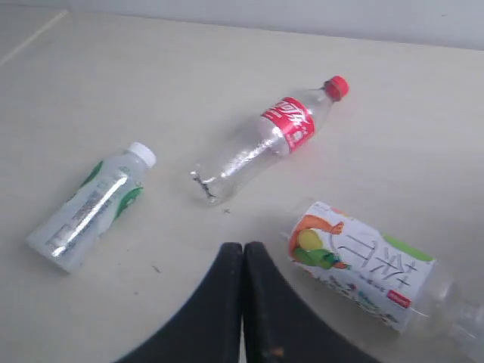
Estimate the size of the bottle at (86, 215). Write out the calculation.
Physical size ≈ 17.4 cm
Edges: (47, 257), (150, 150)
Apparent size = sqrt((150 - 47)^2 + (257 - 150)^2) = 149 px
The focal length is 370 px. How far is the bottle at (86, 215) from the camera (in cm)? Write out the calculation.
Distance = focal length * physical size / apparent size = 370 * 17.4 / 149 = 43.2 cm
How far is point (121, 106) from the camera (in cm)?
64.1
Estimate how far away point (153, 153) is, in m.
0.537
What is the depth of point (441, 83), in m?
0.518
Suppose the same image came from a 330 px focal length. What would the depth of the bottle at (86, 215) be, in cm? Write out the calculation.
Distance = focal length * physical size / apparent size = 330 * 17.4 / 149 = 38.5 cm
